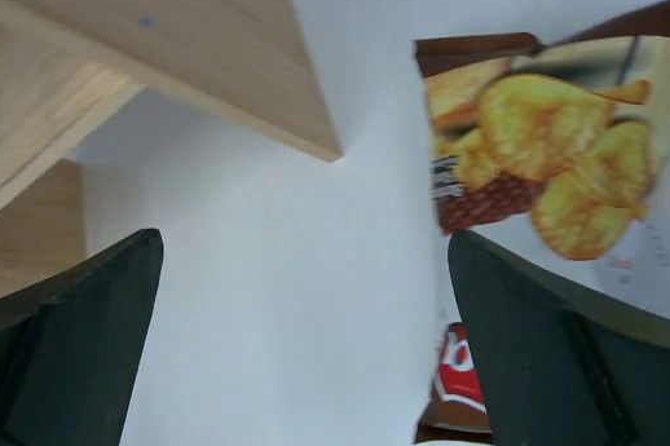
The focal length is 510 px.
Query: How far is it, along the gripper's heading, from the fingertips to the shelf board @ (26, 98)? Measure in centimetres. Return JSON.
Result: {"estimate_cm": 19.2}
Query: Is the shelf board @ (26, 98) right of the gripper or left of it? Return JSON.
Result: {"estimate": "left"}
